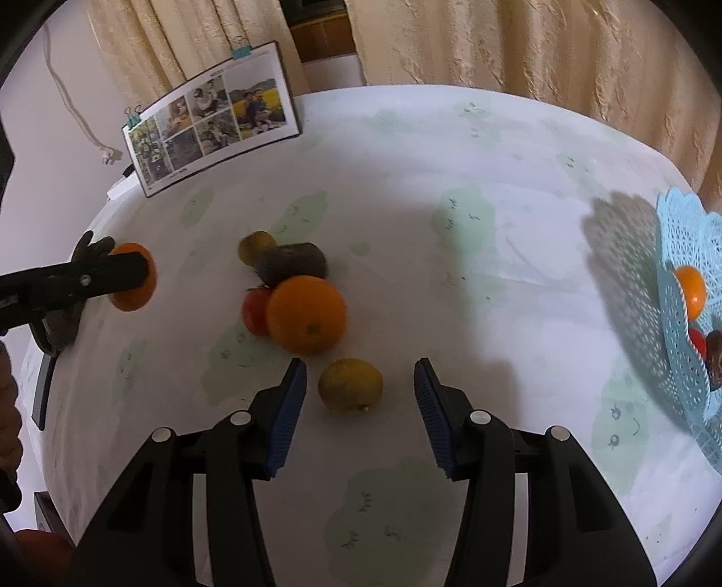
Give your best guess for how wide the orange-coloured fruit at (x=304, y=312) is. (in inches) 1.5
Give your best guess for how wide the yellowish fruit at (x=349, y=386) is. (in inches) 1.1
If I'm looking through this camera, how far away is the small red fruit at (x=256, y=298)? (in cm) 14.4
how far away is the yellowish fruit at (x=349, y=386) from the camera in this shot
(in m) 0.109
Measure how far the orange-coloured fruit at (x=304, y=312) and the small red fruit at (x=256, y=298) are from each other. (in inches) 1.5
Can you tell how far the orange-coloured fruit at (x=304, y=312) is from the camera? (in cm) 12.2
